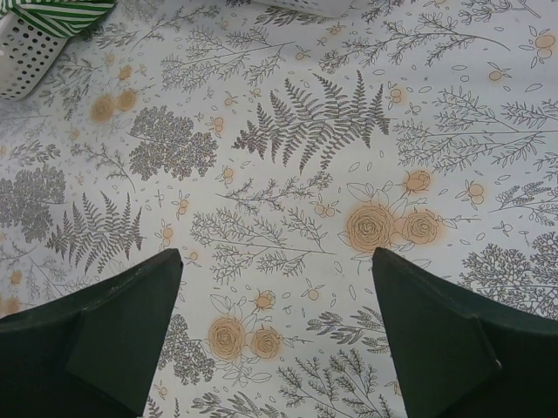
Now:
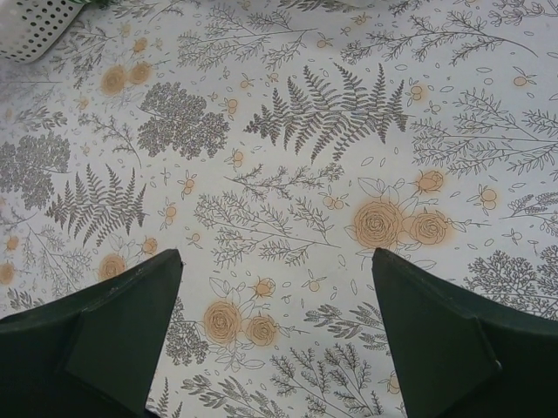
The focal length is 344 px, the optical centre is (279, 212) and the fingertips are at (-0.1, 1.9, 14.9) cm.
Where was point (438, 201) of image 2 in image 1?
[427, 200]
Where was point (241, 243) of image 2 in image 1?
[239, 258]
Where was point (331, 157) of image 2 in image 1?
[319, 166]
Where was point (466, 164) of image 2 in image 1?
[451, 161]
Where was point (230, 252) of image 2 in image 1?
[229, 268]
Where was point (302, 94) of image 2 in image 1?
[286, 106]
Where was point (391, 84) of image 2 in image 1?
[370, 89]
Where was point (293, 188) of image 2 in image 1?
[284, 199]
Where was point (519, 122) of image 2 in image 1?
[498, 115]
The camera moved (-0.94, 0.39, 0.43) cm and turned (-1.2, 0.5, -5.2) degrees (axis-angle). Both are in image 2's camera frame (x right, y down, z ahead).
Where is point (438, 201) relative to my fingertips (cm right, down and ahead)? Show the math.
Match in image 1: (427, 200)
Lens distortion: small
Without the rotation = (427, 200) rotated by (1.2, -0.5, 5.2) degrees = (424, 206)
Shift in x = 424 − 438 = -14 px
Pixels from centre = 424 − 279 = 145 px
Depth = (focal length × move right − pixels from centre × move ahead) ÷ shift = (344 × (-0.94) − 145 × 0.43) ÷ (-14) = (-323.36 − 62.35) ÷ (-14) = -385.71 ÷ (-14) = 27.6 cm
Right of the camera = (x − centre x) × depth ÷ focal length = (438 − 279) × 27.6 ÷ 344 = 12.8 cm
Down from the camera = (y − centre y) × depth ÷ focal length = (201 − 212) × 27.6 ÷ 344 = -0.9 cm
Offset = (right, down, depth) − fingertips = (12.8, -0.9, 27.6) − (-0.1, 1.9, 14.9) = (12.9, -2.8, 12.7) cm
Between the fingers? no
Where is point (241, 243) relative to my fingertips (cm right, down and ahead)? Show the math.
Match in image 1: (239, 258)
Lens distortion: small
Without the rotation = (239, 258) rotated by (1.2, -0.5, 5.2) degrees = (232, 247)
Shift in x = 232 − 241 = -9 px, too small to triangulate
Depth ≈ 33.5 cm
Right of the camera = (x − centre x) × depth ÷ focal length = (241 − 279) × 33.5 ÷ 344 = -3.7 cm
Down from the camera = (y − centre y) × depth ÷ focal length = (243 − 212) × 33.5 ÷ 344 = 3.0 cm
Offset = (right, down, depth) − fingertips = (-3.7, 3.0, 33.5) − (-0.1, 1.9, 14.9) = (-3.6, 1.1, 18.6) cm
Between the fingers? no
